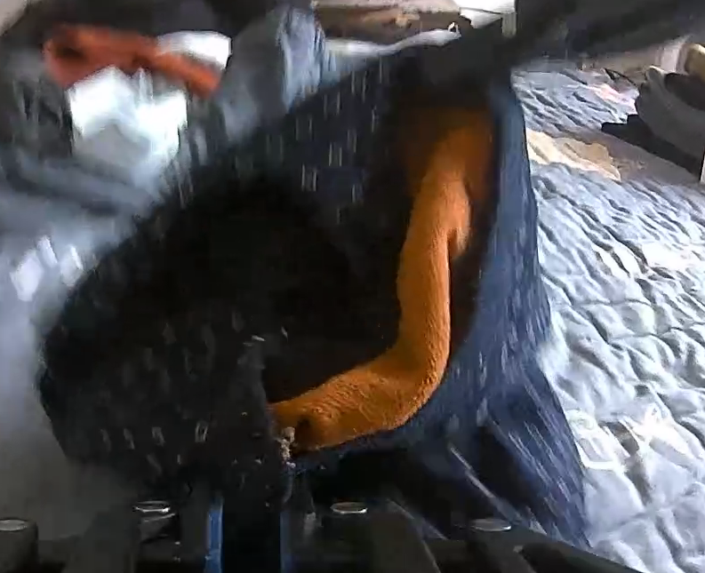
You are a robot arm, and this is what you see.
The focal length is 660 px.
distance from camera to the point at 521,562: 3.3 in
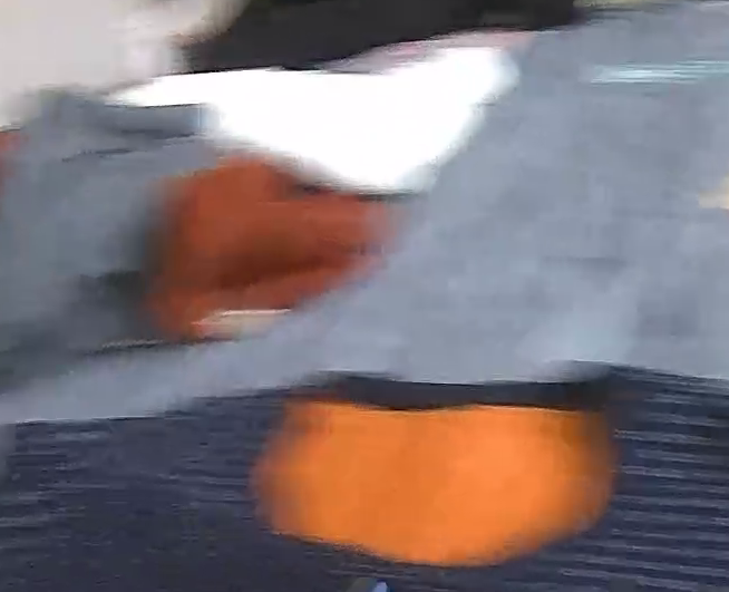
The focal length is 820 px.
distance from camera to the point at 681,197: 21.4 in
